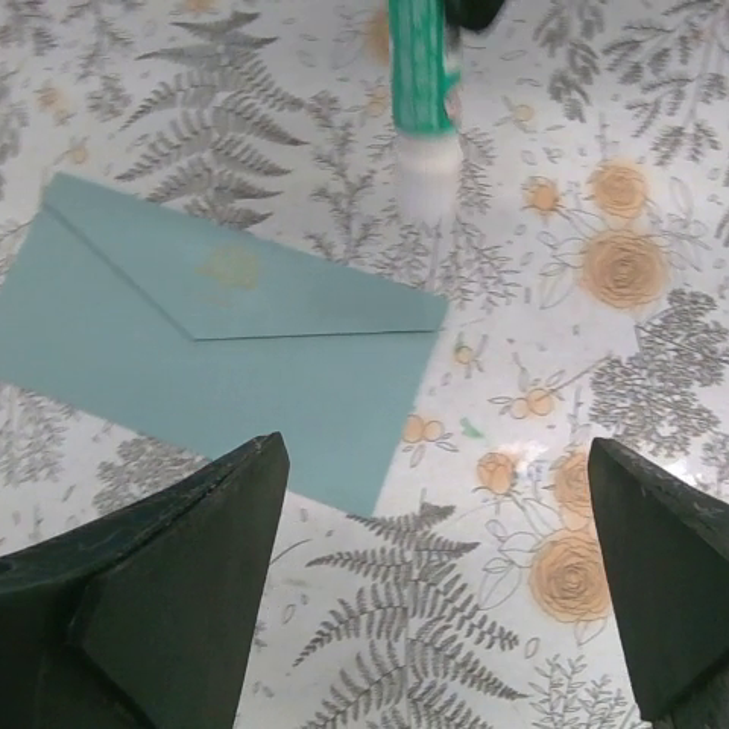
the small white cap - width: 19 millimeters
the envelope - width: 109 millimeters
the plastic bottle at x=426, y=37 ↔ the envelope at x=170, y=322 distance: 213 millimeters
further back: the envelope or the plastic bottle at x=426, y=37: the envelope
camera-to-small white cap distance: 190 millimeters
